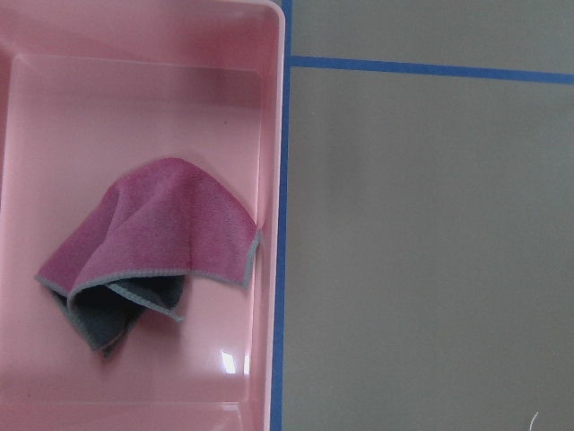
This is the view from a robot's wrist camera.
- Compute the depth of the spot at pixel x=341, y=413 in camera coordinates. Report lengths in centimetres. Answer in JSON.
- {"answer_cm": 38}
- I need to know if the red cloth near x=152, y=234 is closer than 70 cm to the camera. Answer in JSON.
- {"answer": true}
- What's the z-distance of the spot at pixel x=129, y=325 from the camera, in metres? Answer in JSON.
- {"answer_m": 0.36}
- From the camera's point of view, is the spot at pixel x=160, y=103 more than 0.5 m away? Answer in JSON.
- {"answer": false}
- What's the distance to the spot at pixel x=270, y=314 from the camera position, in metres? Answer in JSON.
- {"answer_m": 0.28}
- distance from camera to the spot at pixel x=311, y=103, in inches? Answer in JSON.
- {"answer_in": 15}
